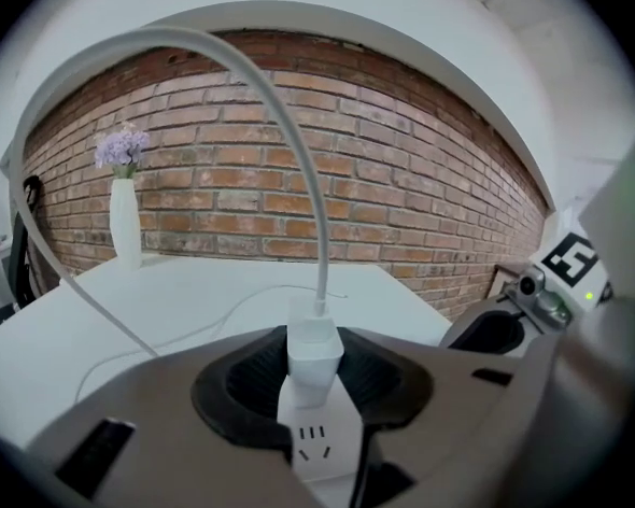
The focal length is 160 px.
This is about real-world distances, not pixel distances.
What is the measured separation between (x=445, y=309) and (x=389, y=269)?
1.600ft

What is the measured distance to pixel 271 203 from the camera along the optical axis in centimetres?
40.0

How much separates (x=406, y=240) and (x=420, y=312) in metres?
0.307

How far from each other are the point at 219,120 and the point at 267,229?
327 mm

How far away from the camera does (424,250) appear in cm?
54.4

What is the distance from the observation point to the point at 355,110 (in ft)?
1.184

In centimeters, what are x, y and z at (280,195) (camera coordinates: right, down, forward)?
(-9.5, -15.1, 39.8)

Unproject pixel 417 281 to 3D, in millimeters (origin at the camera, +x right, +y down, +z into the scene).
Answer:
(388, 109, 580)

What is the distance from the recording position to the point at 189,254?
1.292 feet

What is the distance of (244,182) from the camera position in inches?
14.58

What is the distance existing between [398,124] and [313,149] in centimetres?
29.2

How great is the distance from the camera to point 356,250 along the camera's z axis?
1.596 ft

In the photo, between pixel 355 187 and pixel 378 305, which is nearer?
pixel 378 305

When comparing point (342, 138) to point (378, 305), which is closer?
point (378, 305)

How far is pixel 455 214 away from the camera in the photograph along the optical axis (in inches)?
20.98

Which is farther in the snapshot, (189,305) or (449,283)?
(449,283)

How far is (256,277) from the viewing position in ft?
1.128
